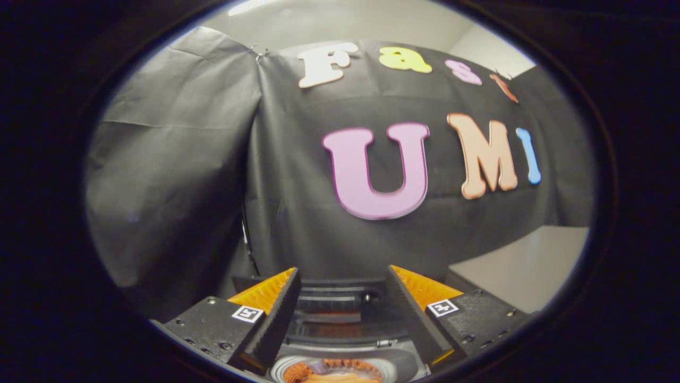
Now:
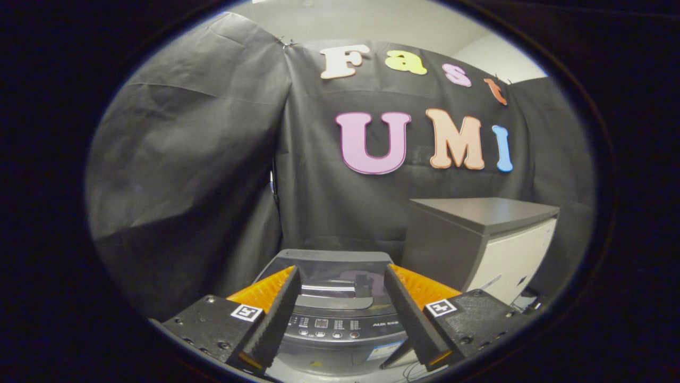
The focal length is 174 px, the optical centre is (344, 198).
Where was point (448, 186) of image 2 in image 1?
[482, 220]
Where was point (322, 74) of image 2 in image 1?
[300, 82]
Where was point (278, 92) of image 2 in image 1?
[241, 110]
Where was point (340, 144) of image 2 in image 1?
[332, 178]
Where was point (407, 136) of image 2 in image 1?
[426, 158]
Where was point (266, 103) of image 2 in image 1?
[222, 128]
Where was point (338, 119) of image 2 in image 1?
[326, 141]
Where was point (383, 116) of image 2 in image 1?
[390, 130]
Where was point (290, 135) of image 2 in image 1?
[259, 171]
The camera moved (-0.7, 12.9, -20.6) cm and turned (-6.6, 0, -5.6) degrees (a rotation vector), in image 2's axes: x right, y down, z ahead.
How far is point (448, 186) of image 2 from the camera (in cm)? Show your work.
In image 1: (482, 220)
Lens distortion: too large to triangulate
Depth ~ 63.0 cm
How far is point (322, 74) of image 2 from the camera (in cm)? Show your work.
In image 1: (300, 82)
Lens distortion: too large to triangulate
Depth ~ 61.1 cm
